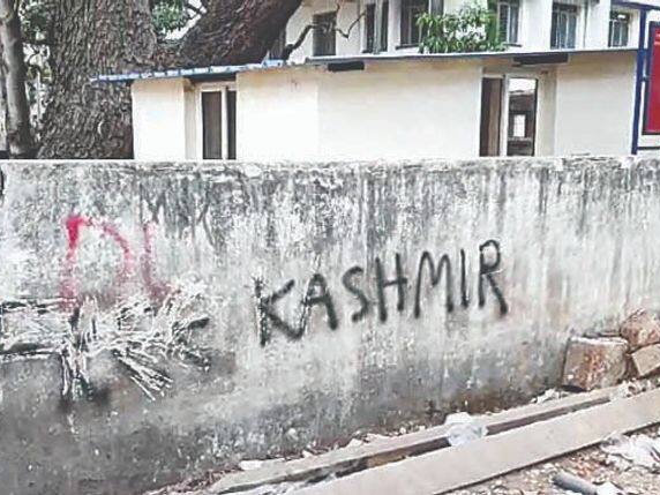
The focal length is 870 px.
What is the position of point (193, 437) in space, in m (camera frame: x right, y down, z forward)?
(-0.65, 0.91, 4.14)

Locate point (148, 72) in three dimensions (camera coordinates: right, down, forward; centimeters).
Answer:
(-231, -223, 1098)

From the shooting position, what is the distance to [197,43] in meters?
11.5

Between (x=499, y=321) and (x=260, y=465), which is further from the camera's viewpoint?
(x=499, y=321)

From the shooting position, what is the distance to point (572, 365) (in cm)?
557

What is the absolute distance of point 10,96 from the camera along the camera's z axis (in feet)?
39.7

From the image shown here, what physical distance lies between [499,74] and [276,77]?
2.74 meters

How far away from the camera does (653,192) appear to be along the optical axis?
5942 mm

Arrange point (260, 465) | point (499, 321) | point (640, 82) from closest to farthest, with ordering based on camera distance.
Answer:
point (260, 465), point (499, 321), point (640, 82)

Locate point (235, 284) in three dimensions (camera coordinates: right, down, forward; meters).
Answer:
(-0.45, 0.18, 4.17)

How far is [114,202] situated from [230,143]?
639 centimetres

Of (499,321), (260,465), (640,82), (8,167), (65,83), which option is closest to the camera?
(8,167)

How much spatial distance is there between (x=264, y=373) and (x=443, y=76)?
5846mm

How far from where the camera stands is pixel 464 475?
13.8 feet

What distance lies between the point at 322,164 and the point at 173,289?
101 cm

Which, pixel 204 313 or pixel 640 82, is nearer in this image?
pixel 204 313

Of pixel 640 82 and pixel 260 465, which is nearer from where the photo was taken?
pixel 260 465

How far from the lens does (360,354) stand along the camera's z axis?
469 cm

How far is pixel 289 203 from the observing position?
431 cm

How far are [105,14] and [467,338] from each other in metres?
7.49

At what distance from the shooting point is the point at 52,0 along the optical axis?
486 inches

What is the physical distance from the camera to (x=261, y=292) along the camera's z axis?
4258 mm

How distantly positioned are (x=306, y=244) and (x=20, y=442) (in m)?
1.64
